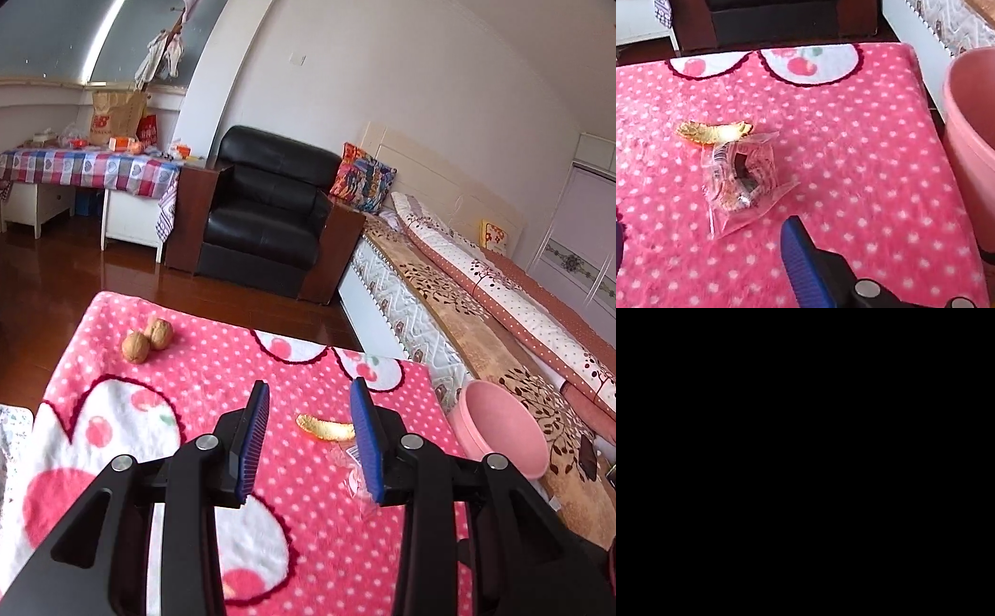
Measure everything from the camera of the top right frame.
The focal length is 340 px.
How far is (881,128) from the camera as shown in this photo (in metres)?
0.308

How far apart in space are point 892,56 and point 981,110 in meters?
0.128

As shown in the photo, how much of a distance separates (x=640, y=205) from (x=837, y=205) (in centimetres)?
16.0

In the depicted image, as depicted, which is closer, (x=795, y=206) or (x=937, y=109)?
(x=795, y=206)

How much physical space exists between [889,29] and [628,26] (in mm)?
1231

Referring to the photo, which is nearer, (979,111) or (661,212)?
(661,212)

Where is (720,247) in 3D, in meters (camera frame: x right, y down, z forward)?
(-0.058, 0.067, 0.232)

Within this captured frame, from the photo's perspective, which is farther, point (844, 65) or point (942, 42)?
point (942, 42)

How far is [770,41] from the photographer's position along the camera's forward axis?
1431mm

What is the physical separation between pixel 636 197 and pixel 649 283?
8.7 cm

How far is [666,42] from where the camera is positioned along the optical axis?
1.573 meters

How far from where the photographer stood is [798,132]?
31.6cm

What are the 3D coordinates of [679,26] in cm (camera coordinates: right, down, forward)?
(-54.0, -57.3, 137.3)

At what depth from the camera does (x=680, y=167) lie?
29.0cm

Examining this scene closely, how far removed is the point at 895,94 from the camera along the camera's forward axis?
0.336 meters

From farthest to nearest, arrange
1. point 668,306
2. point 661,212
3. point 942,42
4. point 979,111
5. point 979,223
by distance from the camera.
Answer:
point 942,42 > point 979,111 > point 979,223 > point 661,212 > point 668,306

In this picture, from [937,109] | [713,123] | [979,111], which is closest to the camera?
[713,123]

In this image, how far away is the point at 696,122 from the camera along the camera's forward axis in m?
0.333

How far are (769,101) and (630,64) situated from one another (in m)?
1.446

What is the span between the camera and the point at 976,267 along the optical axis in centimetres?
19.9

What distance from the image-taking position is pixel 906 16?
3.569ft

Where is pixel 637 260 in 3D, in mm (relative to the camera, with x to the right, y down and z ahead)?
(-119, 81, 220)

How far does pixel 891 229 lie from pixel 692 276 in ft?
0.464
